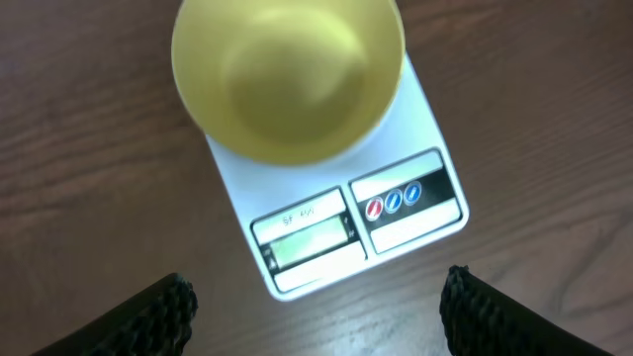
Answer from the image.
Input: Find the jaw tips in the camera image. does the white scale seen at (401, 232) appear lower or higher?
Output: higher
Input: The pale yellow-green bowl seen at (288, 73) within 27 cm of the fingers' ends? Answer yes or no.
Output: yes
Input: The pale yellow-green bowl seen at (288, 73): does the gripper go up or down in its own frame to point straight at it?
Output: up
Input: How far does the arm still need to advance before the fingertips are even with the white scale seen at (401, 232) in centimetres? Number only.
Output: 12
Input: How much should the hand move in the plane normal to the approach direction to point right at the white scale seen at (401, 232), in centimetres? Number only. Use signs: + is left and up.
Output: (-6, -6)
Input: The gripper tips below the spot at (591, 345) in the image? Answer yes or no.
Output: no
